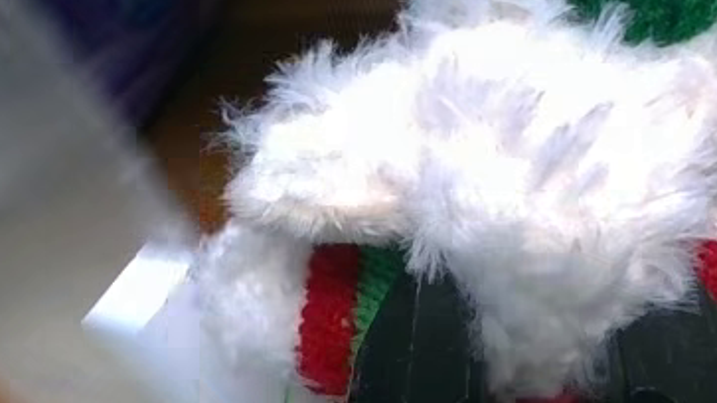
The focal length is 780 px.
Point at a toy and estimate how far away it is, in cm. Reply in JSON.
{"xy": [567, 137], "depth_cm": 7.5}
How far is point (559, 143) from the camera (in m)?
0.075
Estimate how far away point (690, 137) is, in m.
0.082
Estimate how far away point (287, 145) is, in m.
0.087
